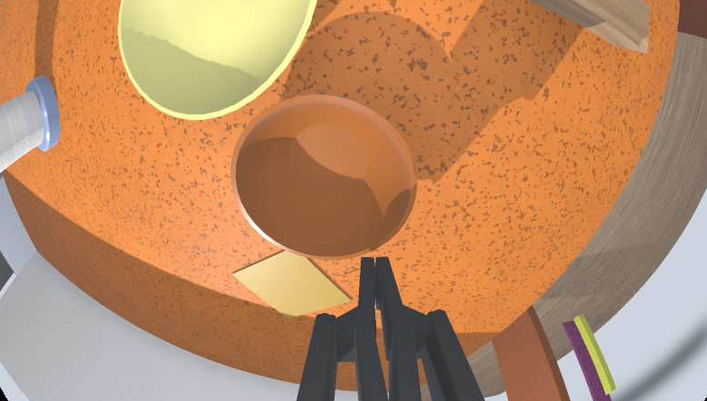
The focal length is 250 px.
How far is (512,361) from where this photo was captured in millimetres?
913

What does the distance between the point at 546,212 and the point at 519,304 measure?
15.2cm

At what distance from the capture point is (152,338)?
15.29 inches

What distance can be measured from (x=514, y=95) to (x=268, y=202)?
0.169 metres

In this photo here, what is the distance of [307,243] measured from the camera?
154 millimetres

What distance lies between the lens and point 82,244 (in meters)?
0.239

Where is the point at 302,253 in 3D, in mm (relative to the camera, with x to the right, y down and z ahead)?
(-31, 32, 147)

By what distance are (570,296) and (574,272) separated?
0.421 m

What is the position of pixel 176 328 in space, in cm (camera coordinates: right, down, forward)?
(-31.7, 23.1, 33.5)

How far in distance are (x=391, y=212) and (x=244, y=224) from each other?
0.119 meters

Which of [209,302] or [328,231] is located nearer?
[328,231]

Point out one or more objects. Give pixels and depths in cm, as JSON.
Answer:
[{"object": "bowl", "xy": [324, 176], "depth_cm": 15.9}, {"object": "tile", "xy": [291, 284], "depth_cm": 22.4}]

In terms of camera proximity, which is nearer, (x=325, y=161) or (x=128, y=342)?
(x=325, y=161)

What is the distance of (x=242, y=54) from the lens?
0.379ft

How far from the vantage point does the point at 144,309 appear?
0.316m

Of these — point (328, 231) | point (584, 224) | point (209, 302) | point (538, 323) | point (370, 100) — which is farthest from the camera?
point (538, 323)

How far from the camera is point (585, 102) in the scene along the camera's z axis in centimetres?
12.0

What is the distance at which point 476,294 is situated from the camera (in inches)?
9.27
